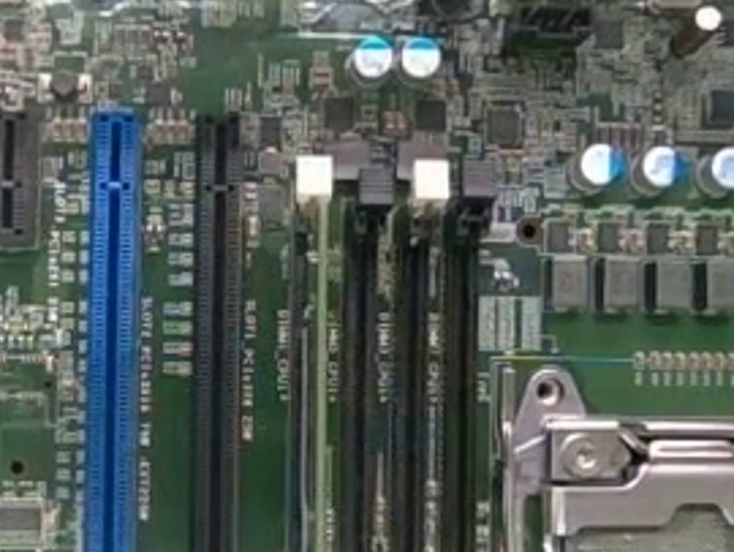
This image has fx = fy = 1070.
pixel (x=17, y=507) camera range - 21 cm
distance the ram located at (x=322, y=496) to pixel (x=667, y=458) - 7 cm
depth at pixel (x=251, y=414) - 22 cm
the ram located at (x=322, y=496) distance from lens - 22 cm
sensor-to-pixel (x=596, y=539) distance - 22 cm
